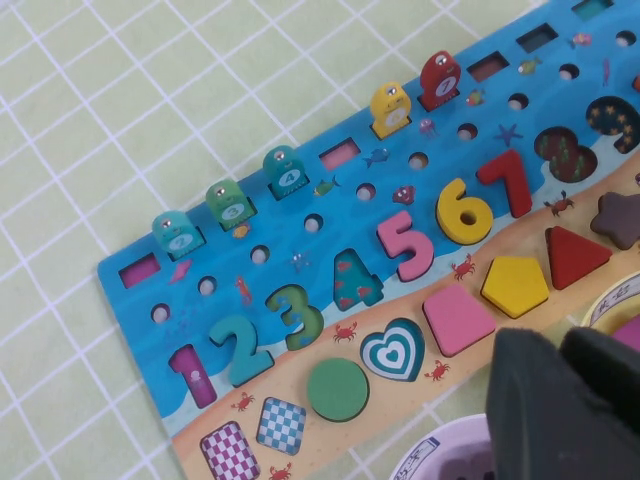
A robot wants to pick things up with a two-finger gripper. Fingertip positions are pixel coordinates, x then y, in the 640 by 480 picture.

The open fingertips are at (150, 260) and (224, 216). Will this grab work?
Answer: No

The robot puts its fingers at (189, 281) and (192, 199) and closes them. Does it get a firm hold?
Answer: Yes

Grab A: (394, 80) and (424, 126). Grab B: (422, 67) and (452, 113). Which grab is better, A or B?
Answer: B

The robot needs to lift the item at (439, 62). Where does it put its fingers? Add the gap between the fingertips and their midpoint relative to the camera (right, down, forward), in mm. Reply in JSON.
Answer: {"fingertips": [[417, 106], [464, 72]], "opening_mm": 39, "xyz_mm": [77, -102, 394]}

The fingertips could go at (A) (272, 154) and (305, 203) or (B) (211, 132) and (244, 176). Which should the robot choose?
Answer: A

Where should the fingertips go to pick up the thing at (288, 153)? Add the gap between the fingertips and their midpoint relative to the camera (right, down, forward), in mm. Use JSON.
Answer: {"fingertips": [[247, 171], [332, 187]], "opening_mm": 58, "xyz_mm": [-21, -43, 388]}

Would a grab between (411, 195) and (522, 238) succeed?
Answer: Yes

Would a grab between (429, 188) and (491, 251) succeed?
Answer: Yes

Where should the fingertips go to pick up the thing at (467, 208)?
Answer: [[415, 193], [514, 245]]

